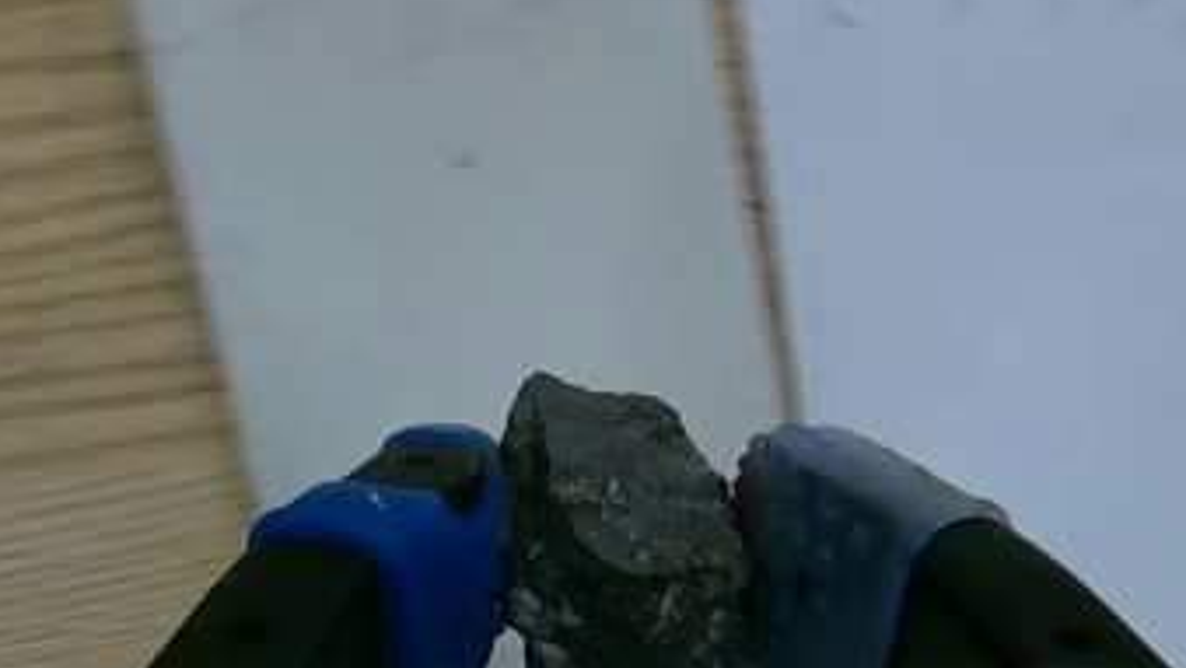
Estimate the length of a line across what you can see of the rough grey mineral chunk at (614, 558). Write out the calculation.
Physical size ≈ 2.4 cm
Endpoints: (504, 562), (742, 555)
Size in pixels = √((742 - 504)² + (562 - 555)²) = 238 px
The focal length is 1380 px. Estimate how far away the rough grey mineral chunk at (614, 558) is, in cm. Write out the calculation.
Depth = focal length × physical size / size in pixels = 1380 × 2.4 / 238 = 13.9 cm
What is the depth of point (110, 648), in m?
0.171
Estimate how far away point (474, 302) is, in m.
0.164
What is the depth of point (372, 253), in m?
0.163
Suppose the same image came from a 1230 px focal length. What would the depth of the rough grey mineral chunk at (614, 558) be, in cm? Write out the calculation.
Depth = focal length × physical size / size in pixels = 1230 × 2.4 / 238 = 12.4 cm
